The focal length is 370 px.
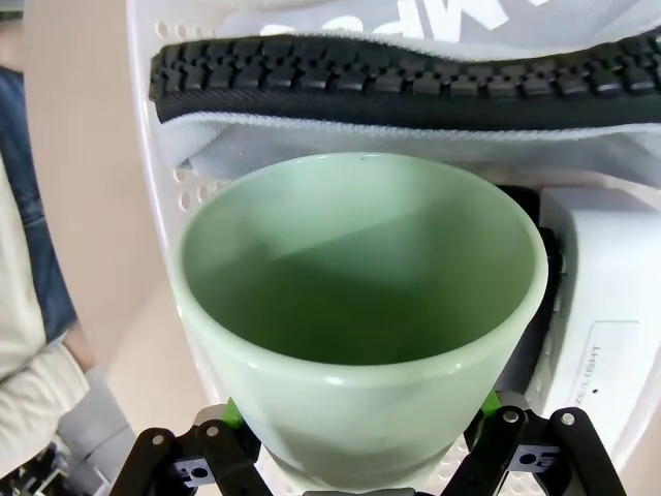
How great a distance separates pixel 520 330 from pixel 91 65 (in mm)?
288

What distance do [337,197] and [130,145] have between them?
0.18 meters

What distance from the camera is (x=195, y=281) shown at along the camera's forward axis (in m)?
0.09

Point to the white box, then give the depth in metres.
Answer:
(609, 341), 0.113 metres

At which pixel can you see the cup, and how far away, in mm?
(363, 310), 136 mm

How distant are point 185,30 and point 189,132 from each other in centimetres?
12.4

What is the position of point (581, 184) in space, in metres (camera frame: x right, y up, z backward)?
(0.123, 0.034, -0.153)

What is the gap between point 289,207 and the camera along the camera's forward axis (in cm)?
11.3

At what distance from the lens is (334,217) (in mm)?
118

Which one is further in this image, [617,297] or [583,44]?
[583,44]

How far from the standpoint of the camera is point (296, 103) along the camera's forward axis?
82 millimetres

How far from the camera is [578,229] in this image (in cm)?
10.7

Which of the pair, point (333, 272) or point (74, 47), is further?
point (74, 47)

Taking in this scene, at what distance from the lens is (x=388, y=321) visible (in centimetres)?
13.6

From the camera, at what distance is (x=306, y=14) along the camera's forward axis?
155 mm

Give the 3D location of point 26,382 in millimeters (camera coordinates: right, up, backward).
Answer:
(-352, -149, -310)

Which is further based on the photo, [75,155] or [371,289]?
[75,155]

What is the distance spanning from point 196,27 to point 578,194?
0.21m

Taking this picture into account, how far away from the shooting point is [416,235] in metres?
0.12
